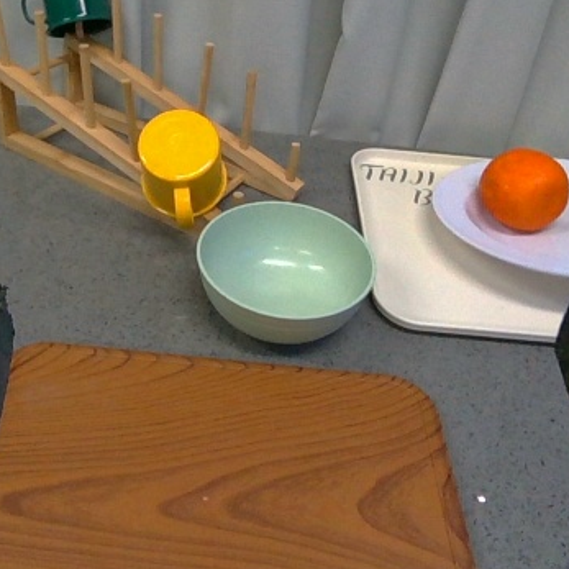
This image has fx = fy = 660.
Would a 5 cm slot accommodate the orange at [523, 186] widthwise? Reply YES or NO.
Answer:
NO.
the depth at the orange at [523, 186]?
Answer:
59.2 cm.
